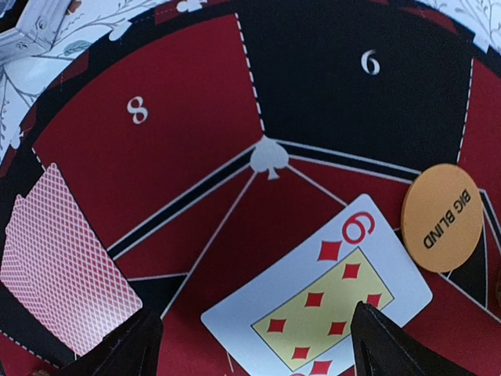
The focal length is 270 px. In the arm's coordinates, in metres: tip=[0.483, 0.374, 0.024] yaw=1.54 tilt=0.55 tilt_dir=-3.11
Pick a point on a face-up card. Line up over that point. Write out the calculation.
Face-up card: at (284, 324)
Spot straight below the gripper: (256, 315)
Error right in the image ≈ 0.012 m
Error up in the image ≈ -0.005 m
Image right, in the arm's axes = (cos(yaw), sin(yaw)) = (cos(1.54), sin(1.54)) = (0.031, 1.000)
Image up, in the arm's axes = (-sin(yaw), cos(yaw)) = (-1.000, 0.031)
Move = error right × image right + error up × image up = 0.012 × (0.031, 1.000) + (-0.005) × (-1.000, 0.031) = (0.005, 0.012) m
New position = tip + move = (0.483, 0.374) + (0.005, 0.012) = (0.488, 0.386) m
Distance to move = √(0.005² + 0.012²) = 0.013 m
Lined up to begin with (within 0.02 m)? 0.013 < 0.02, so yes
